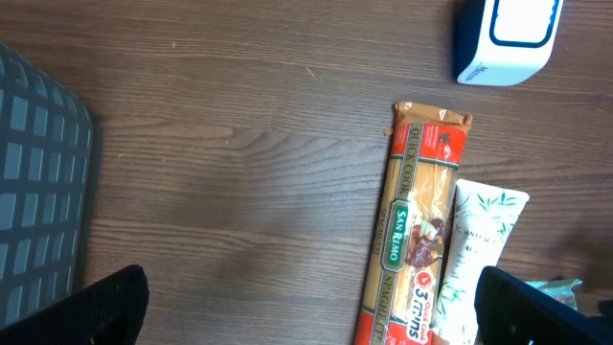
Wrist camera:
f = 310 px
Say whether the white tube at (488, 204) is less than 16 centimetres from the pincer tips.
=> No.
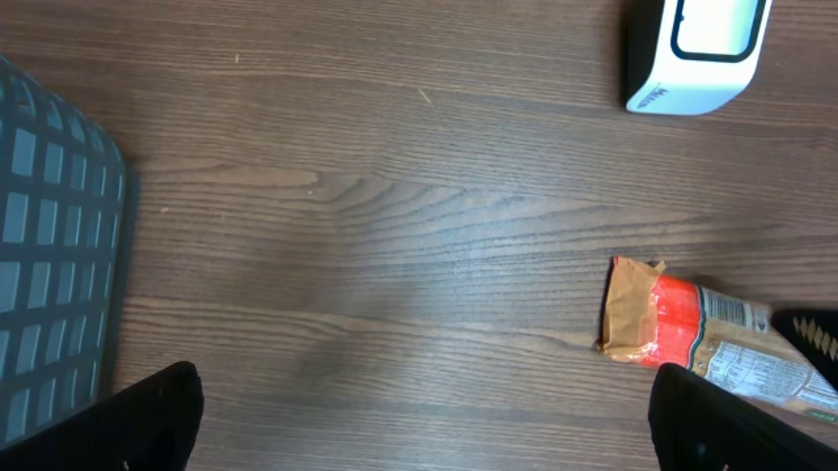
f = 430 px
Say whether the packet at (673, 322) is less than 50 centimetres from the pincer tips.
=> Yes.
